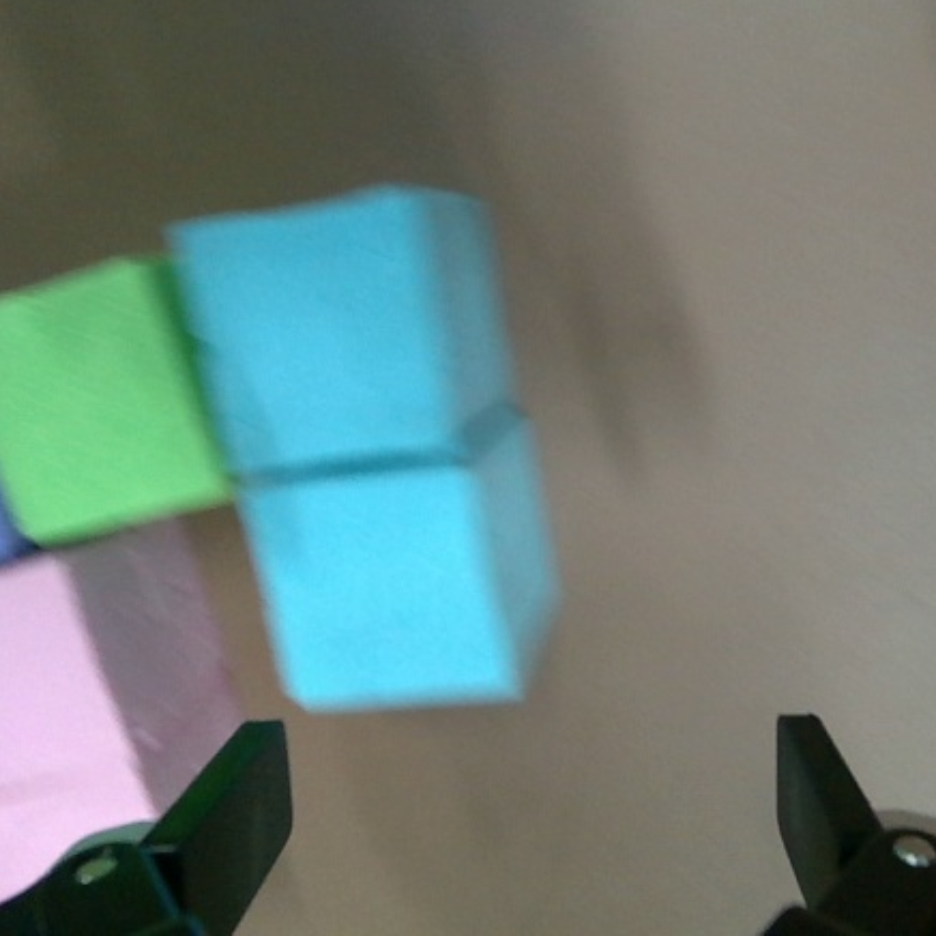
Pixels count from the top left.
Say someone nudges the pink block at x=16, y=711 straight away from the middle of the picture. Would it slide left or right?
left

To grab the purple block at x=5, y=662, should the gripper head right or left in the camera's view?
left

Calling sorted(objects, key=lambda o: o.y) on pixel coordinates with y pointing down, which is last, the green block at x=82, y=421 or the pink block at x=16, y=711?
the pink block

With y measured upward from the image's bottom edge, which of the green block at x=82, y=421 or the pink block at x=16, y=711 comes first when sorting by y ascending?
the pink block

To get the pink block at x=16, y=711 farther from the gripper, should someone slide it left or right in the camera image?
left

